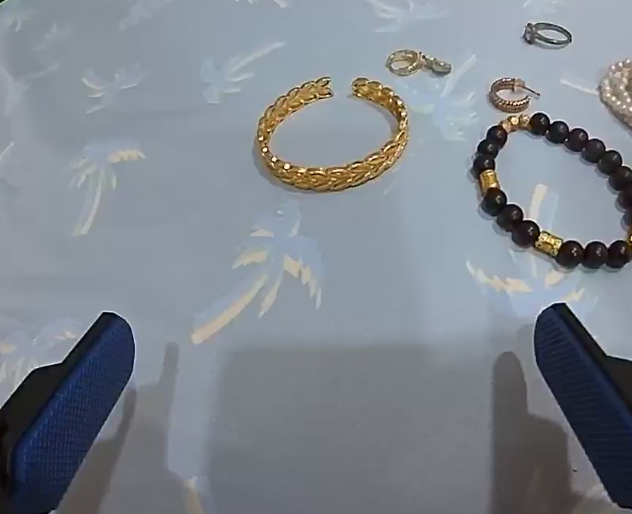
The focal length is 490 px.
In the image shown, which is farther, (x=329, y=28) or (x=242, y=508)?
(x=329, y=28)

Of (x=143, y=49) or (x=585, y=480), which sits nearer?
(x=585, y=480)

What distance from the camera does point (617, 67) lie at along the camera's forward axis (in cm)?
16.9

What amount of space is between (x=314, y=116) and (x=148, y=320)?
106mm

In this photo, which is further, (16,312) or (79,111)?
(79,111)

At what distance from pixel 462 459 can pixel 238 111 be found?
0.167 meters

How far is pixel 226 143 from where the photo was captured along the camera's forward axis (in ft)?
0.656

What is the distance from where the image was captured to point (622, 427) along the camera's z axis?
0.230ft

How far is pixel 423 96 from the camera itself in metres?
0.193

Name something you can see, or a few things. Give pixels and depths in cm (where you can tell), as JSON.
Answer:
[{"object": "gold bangle", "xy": [333, 145]}, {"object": "ring", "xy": [547, 35]}, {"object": "bed", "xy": [169, 208], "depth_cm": 18.4}, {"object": "black bead bracelet", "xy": [565, 188]}]

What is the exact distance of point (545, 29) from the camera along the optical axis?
0.674ft

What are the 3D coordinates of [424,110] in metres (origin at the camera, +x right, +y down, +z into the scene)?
(0.044, -0.058, 0.188)

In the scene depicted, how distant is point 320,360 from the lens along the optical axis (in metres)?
0.139

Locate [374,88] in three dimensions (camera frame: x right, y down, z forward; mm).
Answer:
(24, -69, 194)

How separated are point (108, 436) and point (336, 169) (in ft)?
0.392

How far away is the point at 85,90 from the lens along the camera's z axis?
9.97 inches

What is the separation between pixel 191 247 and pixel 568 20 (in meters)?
0.211

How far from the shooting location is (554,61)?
0.623 feet
